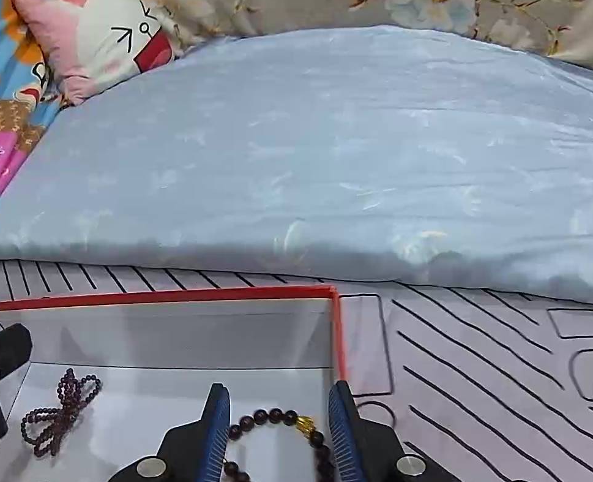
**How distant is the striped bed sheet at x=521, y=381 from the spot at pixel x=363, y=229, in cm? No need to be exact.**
My estimate is 14 cm.

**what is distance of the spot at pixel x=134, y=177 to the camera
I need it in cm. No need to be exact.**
Somewhere near 35 cm.

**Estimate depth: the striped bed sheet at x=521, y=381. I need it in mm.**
187 mm from the camera.

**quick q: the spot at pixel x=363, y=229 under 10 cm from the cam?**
nope

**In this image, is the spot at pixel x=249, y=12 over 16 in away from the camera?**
yep

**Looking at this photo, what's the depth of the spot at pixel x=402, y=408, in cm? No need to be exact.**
Approximately 18 cm.

